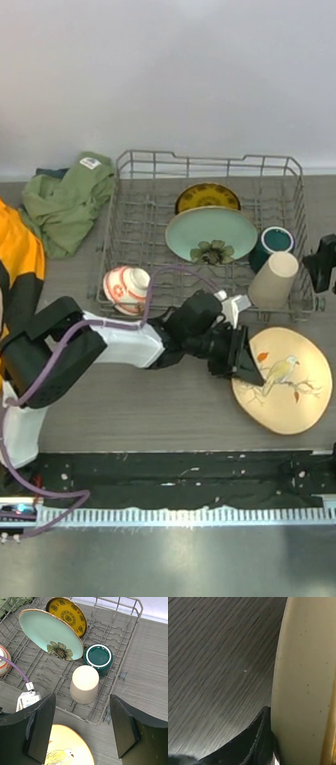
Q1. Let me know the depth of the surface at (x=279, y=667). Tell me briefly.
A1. About 9.2 centimeters from the camera.

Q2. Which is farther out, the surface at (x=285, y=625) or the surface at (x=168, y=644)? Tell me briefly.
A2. The surface at (x=168, y=644) is further.

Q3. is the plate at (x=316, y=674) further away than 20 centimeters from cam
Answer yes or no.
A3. No.

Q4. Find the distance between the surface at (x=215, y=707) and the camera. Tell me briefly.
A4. The depth is 15.4 centimeters.

